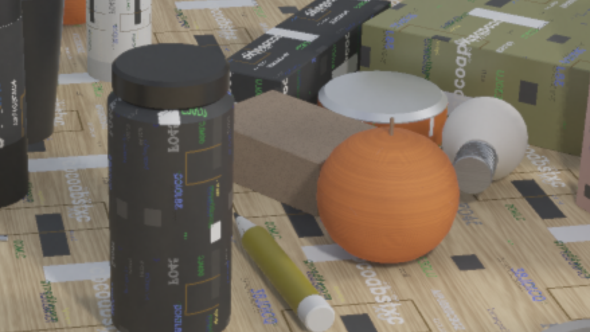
Looking through the camera, the marker near (285, 276) is about 88.4 cm away.
Looking through the camera, point (160, 262) is about 81.1 cm away.
Looking through the camera, point (500, 273) is about 92.9 cm away.
Looking through the camera, point (368, 304) is about 89.0 cm away.
Looking through the camera, point (270, 93) is about 107.1 cm away.
